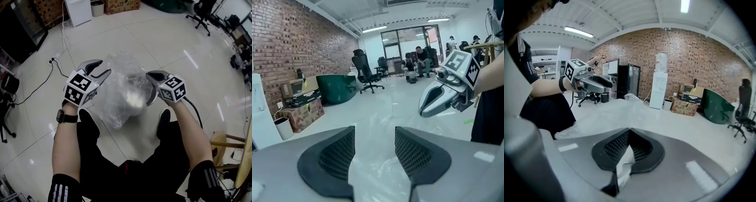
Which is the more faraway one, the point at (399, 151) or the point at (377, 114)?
point at (377, 114)

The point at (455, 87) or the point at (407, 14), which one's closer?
point at (455, 87)

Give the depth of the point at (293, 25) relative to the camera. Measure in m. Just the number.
1.10

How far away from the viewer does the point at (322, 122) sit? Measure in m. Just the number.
1.32

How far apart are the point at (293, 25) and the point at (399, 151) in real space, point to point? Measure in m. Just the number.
2.42

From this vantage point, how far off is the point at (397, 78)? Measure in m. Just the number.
3.83

